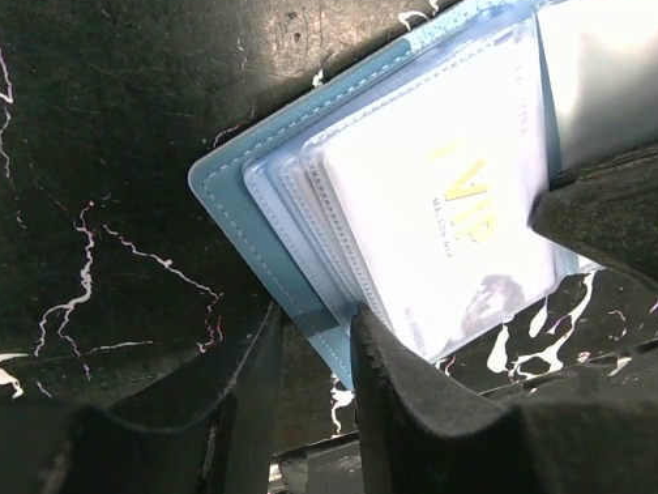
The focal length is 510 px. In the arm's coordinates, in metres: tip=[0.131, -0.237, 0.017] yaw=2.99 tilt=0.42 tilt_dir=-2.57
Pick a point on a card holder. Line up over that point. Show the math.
Card holder: at (216, 177)
Going straight down, the gripper lands at: (314, 310)
Offset right in the image ≈ -0.022 m
Offset up in the image ≈ 0.047 m
Image right, in the arm's axes = (cos(yaw), sin(yaw)) = (cos(2.99), sin(2.99)) = (-0.989, 0.151)
Image up, in the arm's axes = (-sin(yaw), cos(yaw)) = (-0.151, -0.989)
Move = offset right × image right + offset up × image up = -0.022 × (-0.989, 0.151) + 0.047 × (-0.151, -0.989) = (0.015, -0.050) m
Target = tip + move = (0.131, -0.237) + (0.015, -0.050) = (0.146, -0.287) m
Distance to move = √(0.015² + (-0.050)²) = 0.052 m
Lined up to begin with (within 0.02 m)? 0.052 ≥ 0.02, so no
